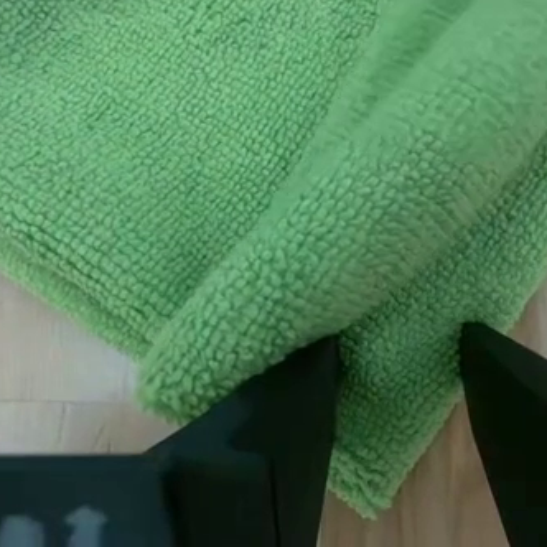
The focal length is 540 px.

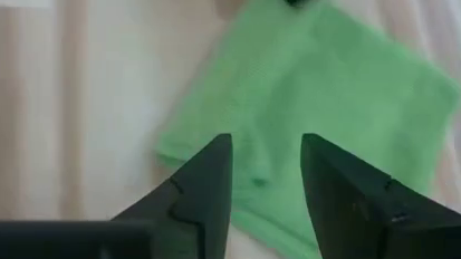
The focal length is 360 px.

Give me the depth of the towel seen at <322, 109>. 22.9 cm
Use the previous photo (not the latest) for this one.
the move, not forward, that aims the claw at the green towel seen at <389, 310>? left by 0.1 cm, up by 0.9 cm
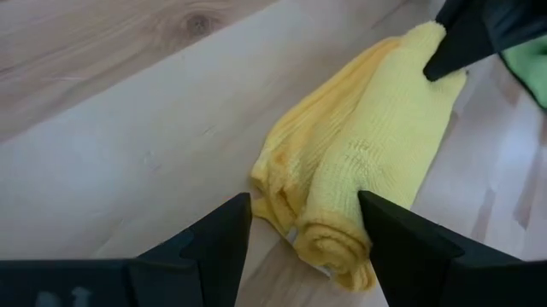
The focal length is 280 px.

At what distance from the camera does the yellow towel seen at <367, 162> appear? 11.5 cm
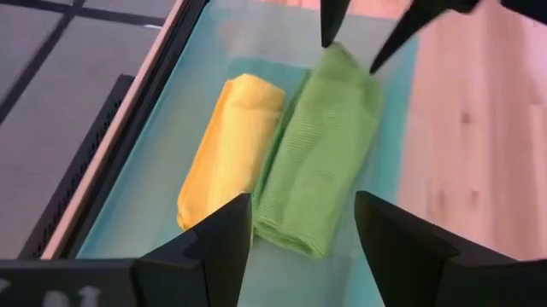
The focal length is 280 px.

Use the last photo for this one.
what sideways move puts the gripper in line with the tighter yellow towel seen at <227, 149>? left by 4.8 cm
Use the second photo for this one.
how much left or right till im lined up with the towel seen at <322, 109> right by 4.6 cm
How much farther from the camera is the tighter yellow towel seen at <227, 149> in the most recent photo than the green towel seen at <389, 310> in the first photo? 10.8 cm
